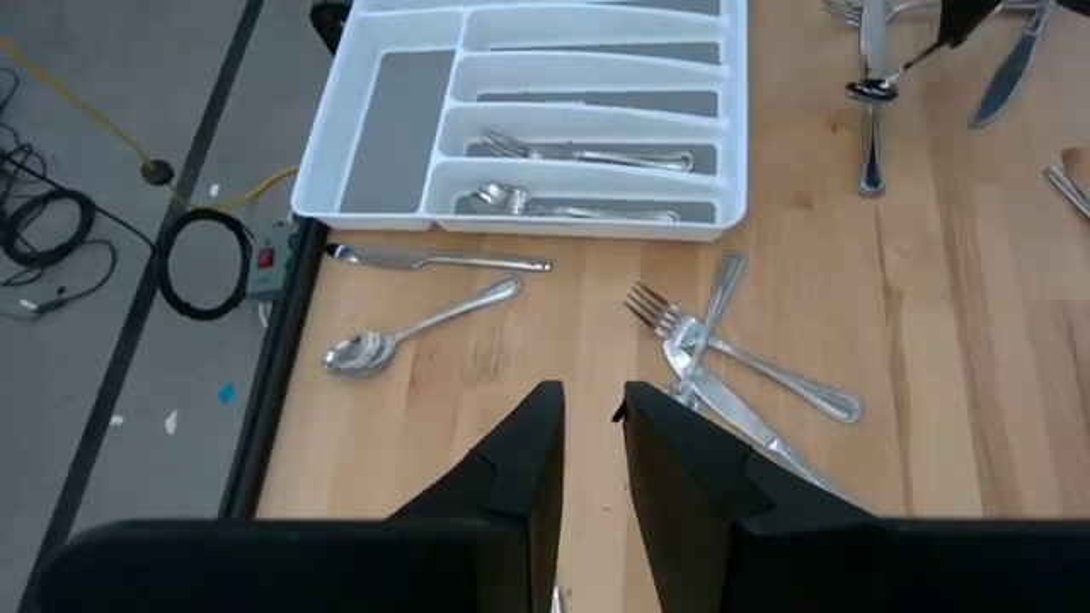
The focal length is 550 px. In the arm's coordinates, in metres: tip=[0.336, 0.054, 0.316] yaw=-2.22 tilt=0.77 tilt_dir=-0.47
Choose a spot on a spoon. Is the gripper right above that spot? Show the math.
Spoon: at (562, 208)
Spot straight below the gripper: (641, 510)
Gap right in the picture ≈ -0.052 m
Gap up in the picture ≈ 0.251 m
Picture right, in the arm's axes = (cos(yaw), sin(yaw)) = (cos(-2.22), sin(-2.22)) = (-0.605, -0.797)
Picture up, in the arm's axes = (-sin(yaw), cos(yaw)) = (0.797, -0.605)
Move = gap right × picture right + gap up × picture up = -0.052 × (-0.605, -0.797) + 0.251 × (0.797, -0.605) = (0.232, -0.110) m
Goal = tip + move = (0.336, 0.054) + (0.232, -0.110) = (0.568, -0.056) m
Distance to move = √(0.232² + (-0.110)²) = 0.257 m
Lined up (within 0.02 m)? 0.257 ≥ 0.02, so no
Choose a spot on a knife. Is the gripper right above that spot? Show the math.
Knife: at (441, 261)
Spot straight below the gripper: (641, 510)
Gap right in the picture ≈ -0.164 m
Gap up in the picture ≈ 0.212 m
Picture right, in the arm's axes = (cos(yaw), sin(yaw)) = (cos(-2.22), sin(-2.22)) = (-0.605, -0.797)
Picture up, in the arm's axes = (-sin(yaw), cos(yaw)) = (0.797, -0.605)
Move = gap right × picture right + gap up × picture up = -0.164 × (-0.605, -0.797) + 0.212 × (0.797, -0.605) = (0.268, 0.002) m
Goal = tip + move = (0.336, 0.054) + (0.268, 0.002) = (0.604, 0.056) m
Distance to move = √(0.268² + 0.002²) = 0.268 m
Lined up (within 0.02 m)? 0.268 ≥ 0.02, so no
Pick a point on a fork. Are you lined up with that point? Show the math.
Fork: at (579, 154)
Spot straight below the gripper: (641, 510)
Gap right in the picture ≈ -0.035 m
Gap up in the picture ≈ 0.306 m
Picture right, in the arm's axes = (cos(yaw), sin(yaw)) = (cos(-2.22), sin(-2.22)) = (-0.605, -0.797)
Picture up, in the arm's axes = (-sin(yaw), cos(yaw)) = (0.797, -0.605)
Move = gap right × picture right + gap up × picture up = -0.035 × (-0.605, -0.797) + 0.306 × (0.797, -0.605) = (0.265, -0.157) m
Goal = tip + move = (0.336, 0.054) + (0.265, -0.157) = (0.601, -0.103) m
Distance to move = √(0.265² + (-0.157)²) = 0.308 m
Lined up (within 0.02 m)? 0.308 ≥ 0.02, so no
